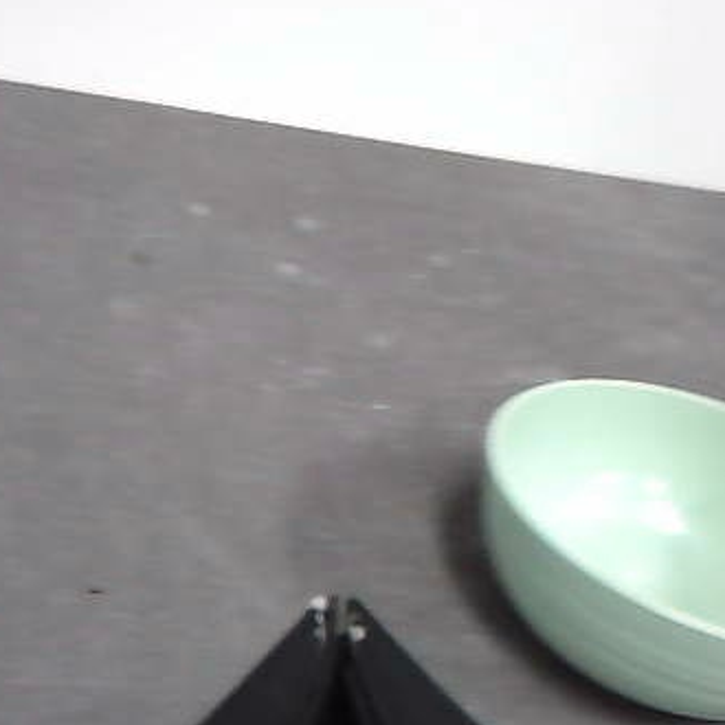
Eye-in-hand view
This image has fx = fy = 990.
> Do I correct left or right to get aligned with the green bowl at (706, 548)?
right
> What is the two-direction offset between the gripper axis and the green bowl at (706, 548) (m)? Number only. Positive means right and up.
0.135, -0.096
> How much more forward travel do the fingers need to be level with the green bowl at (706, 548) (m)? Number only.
0.213
